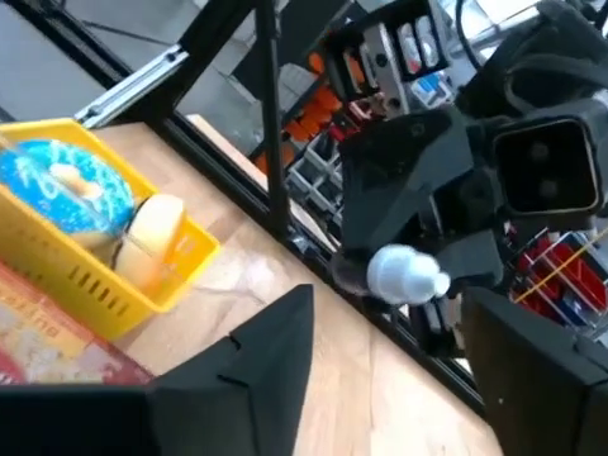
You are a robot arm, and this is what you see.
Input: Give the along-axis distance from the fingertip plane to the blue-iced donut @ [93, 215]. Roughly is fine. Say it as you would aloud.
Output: fourteen centimetres
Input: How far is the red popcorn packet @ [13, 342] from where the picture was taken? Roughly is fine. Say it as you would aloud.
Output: eighteen centimetres
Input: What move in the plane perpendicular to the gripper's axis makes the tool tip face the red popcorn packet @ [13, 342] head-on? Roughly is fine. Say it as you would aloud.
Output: left sixteen centimetres; down five centimetres
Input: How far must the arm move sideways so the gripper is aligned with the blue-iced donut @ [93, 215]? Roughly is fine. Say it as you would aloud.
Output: left seventeen centimetres
